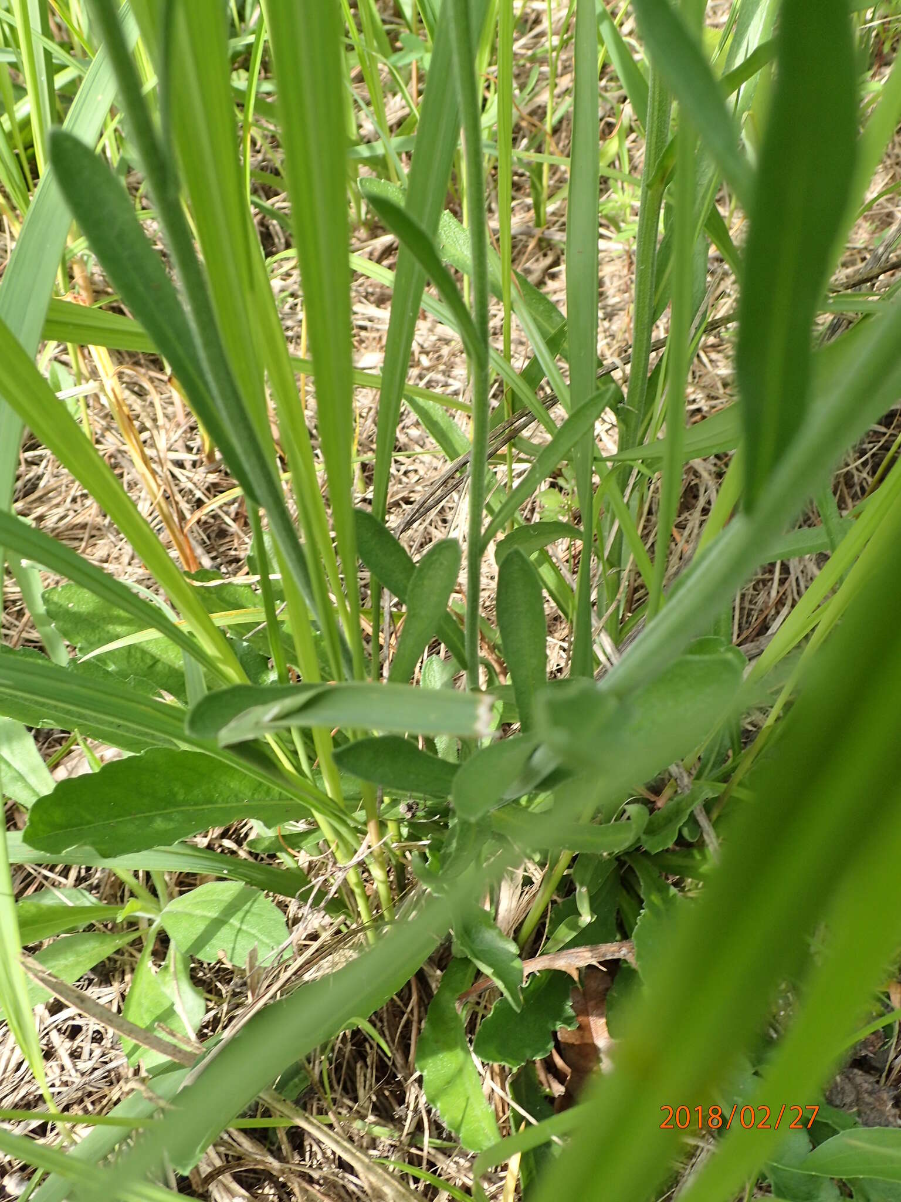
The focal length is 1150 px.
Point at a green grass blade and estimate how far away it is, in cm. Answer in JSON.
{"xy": [645, 257], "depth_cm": 26.2}
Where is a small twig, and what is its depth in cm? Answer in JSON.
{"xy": [566, 962], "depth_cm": 28.8}
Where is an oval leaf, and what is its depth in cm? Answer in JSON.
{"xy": [151, 804], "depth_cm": 27.3}
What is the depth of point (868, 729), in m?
0.11
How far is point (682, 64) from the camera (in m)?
0.15
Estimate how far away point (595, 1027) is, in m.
0.30
